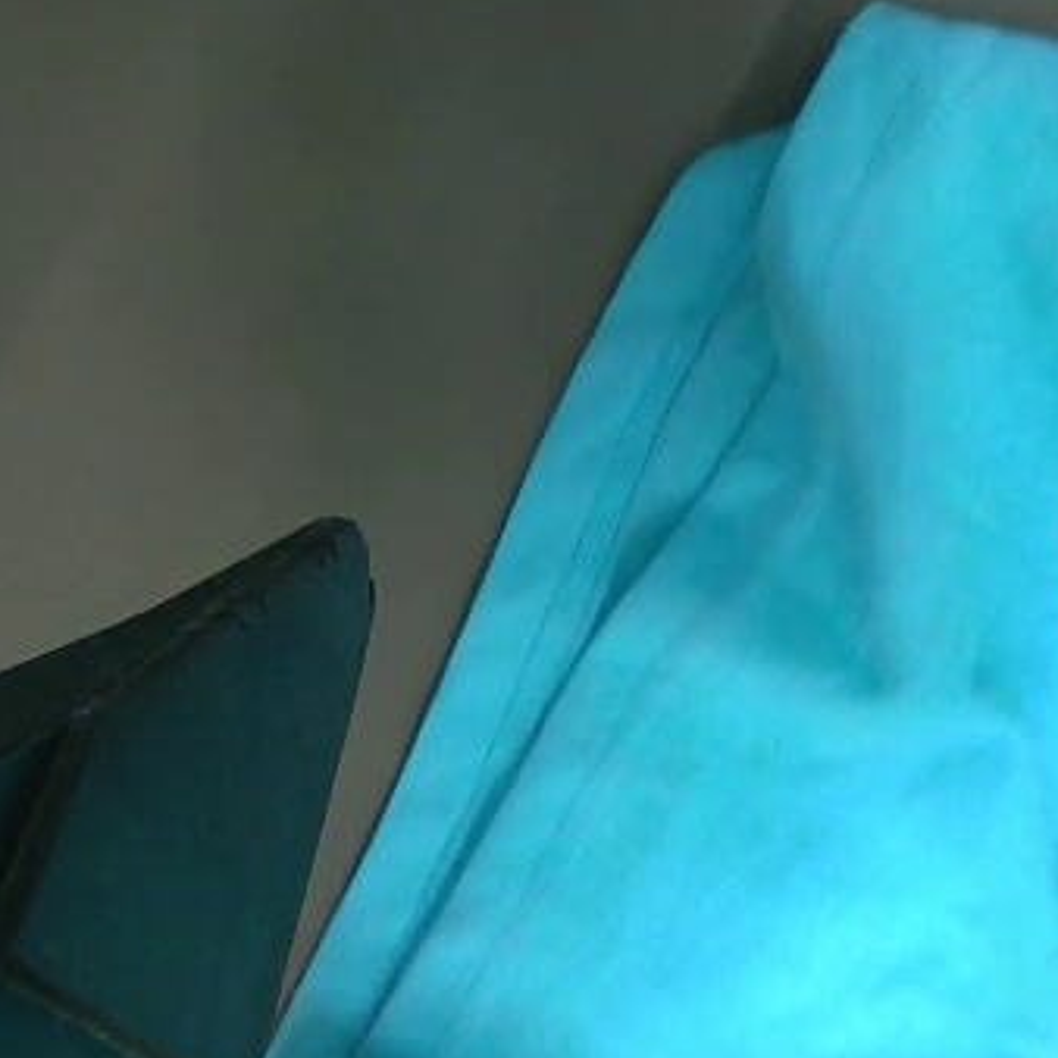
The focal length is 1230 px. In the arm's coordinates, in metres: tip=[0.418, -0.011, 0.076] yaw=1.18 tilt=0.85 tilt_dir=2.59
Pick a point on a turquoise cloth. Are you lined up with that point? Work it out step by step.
Turquoise cloth: pixel (752, 856)
Going straight down, the gripper lands at: (667, 497)
Error right in the image ≈ 0.015 m
Error up in the image ≈ -0.062 m
Image right, in the arm's axes = (cos(yaw), sin(yaw)) = (cos(1.18), sin(1.18)) = (0.381, 0.925)
Image up, in the arm's axes = (-sin(yaw), cos(yaw)) = (-0.925, 0.381)
Move = error right × image right + error up × image up = 0.015 × (0.381, 0.925) + (-0.062) × (-0.925, 0.381) = (0.063, -0.010) m
Goal = tip + move = (0.418, -0.011) + (0.063, -0.010) = (0.481, -0.021) m
Length of the move = √(0.063² + (-0.010)²) = 0.064 m
Lined up (within 0.02 m)? 0.064 ≥ 0.02, so no
